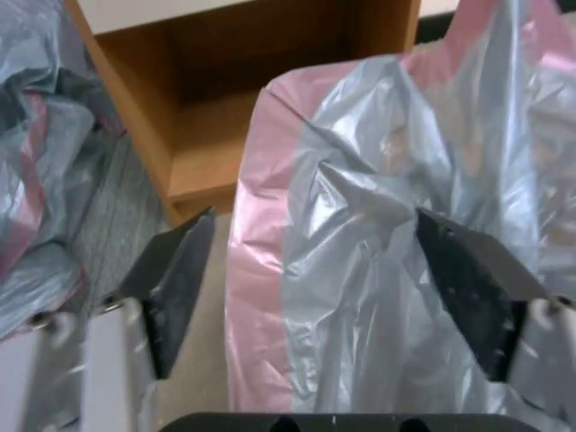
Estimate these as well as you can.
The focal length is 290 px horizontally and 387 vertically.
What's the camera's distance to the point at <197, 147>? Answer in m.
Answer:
0.53m.
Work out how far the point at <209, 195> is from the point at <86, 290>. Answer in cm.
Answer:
24cm.
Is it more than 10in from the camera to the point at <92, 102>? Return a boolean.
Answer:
True
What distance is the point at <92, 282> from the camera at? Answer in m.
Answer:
0.50m.
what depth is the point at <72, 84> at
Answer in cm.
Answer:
58cm.
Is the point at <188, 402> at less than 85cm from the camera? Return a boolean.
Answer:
True
